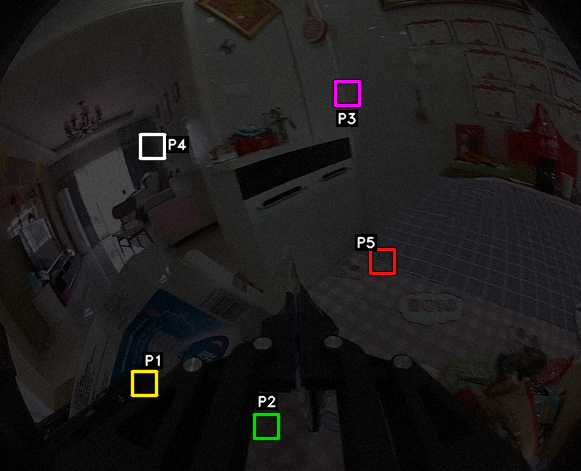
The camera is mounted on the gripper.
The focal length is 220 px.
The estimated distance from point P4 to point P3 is 525.6 cm.
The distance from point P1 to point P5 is 35.4 cm.
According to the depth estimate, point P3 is 122.3 cm from the camera.
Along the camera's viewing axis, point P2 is 15.9 cm out.
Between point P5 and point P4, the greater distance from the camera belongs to point P4.
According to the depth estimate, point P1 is 10.6 cm from the camera.
